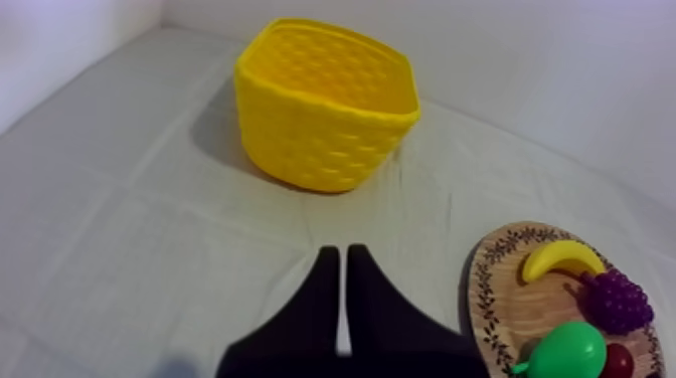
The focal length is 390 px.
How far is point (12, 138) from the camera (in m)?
0.36
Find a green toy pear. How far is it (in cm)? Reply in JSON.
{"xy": [568, 353], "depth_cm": 27.9}
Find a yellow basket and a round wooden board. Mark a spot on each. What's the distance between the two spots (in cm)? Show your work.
Yellow basket: at (329, 111), depth ≈ 34.2 cm
Round wooden board: at (517, 310), depth ≈ 36.7 cm
Offset in the image plane ≈ 27.9 cm
Depth offset = 36.7 - 34.2 = 2.5 cm
Straight-line distance = √(offset in the image plane² + depth offset²) = √(27.9² + 2.5²) = 28.0 cm
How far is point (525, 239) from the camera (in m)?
0.45
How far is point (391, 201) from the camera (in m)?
0.47
